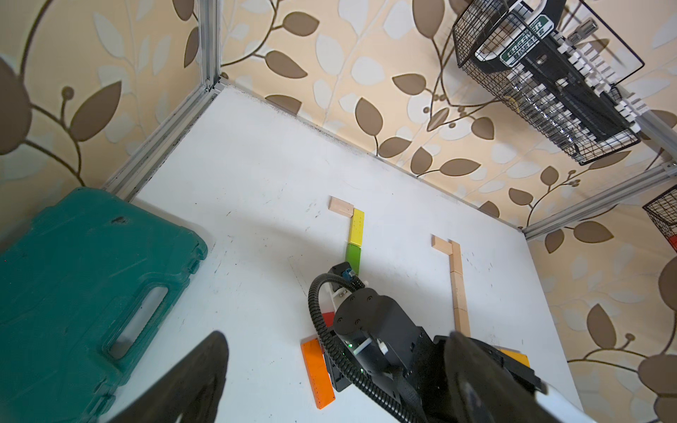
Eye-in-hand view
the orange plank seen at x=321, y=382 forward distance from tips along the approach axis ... 15.9 centimetres.
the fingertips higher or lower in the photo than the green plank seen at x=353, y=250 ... Lower.
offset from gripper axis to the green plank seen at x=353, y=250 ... Right: 3.7 centimetres and down: 22.0 centimetres.
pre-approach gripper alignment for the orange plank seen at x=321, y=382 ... Left: 2.6 centimetres and down: 31.3 centimetres.
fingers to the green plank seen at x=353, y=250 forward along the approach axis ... 36.6 centimetres.
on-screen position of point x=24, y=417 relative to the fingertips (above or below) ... Below.
